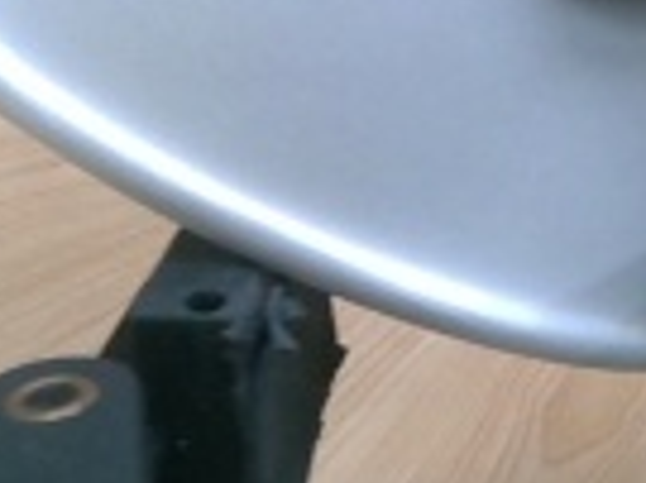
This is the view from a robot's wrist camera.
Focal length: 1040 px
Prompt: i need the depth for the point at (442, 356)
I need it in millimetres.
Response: 330 mm

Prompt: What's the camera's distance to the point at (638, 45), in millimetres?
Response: 77 mm

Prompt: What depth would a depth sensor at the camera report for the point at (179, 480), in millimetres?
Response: 77 mm

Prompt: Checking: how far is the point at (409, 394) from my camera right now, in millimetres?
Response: 313 mm

